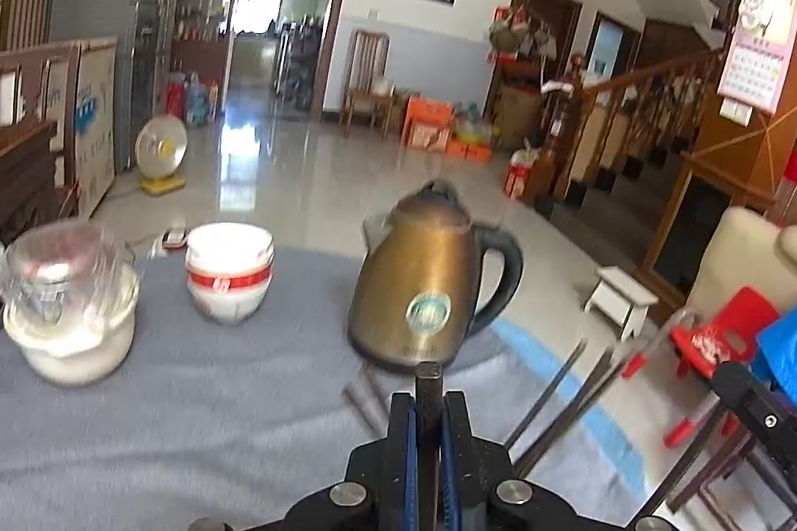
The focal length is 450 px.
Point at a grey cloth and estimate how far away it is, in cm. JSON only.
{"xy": [126, 483], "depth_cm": 33.9}
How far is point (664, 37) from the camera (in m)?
4.55
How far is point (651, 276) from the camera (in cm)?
219.4
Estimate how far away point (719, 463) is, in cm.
99.7
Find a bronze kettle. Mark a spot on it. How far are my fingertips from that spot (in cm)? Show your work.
Where the fingertips would meet: at (419, 408), depth ~ 13.1 cm
Bronze kettle: at (421, 292), depth ~ 51.9 cm
Ahead = object depth - fingertip depth = 51.9 - 13.1 = 38.8 cm
Right of the fingertips ~ 0.2 cm
Down from the fingertips ~ -3.3 cm
Total distance = sqrt(ahead**2 + right**2 + down**2) = sqrt(38.8**2 + 0.2**2 + (-3.3)**2) = 38.9 cm
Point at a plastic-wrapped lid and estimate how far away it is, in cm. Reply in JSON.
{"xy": [71, 306], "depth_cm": 36.4}
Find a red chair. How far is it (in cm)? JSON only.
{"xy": [714, 336], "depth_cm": 150.6}
